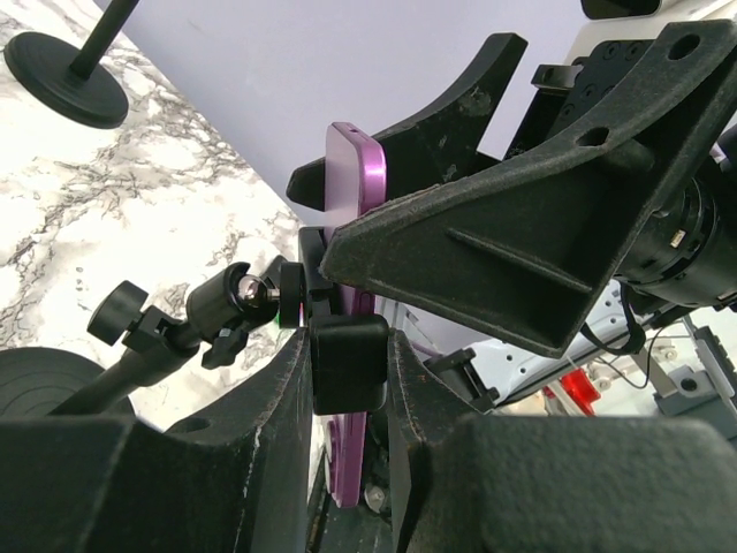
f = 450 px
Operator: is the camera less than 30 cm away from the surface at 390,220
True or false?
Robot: true
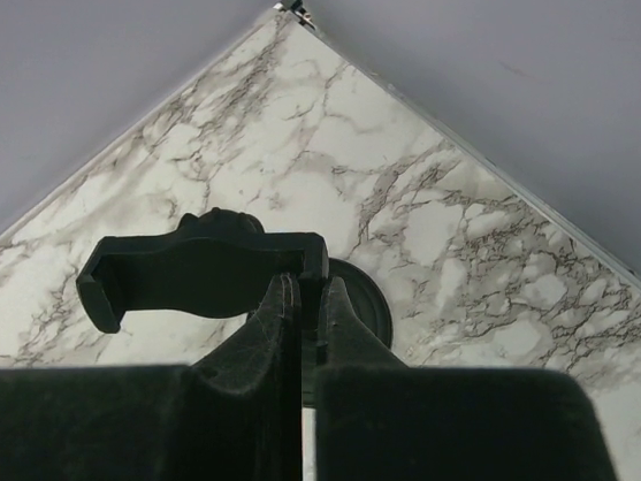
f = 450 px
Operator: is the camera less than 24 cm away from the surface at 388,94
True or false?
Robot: false
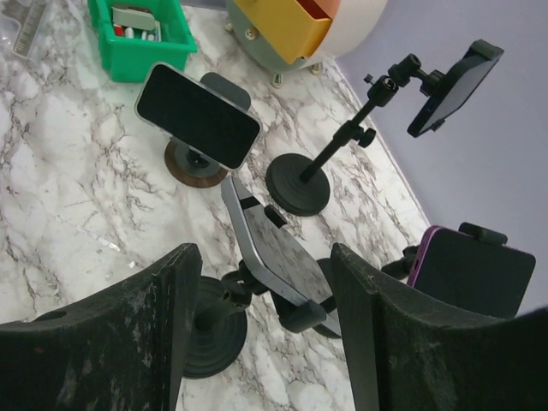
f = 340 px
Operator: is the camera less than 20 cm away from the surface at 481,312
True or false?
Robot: false
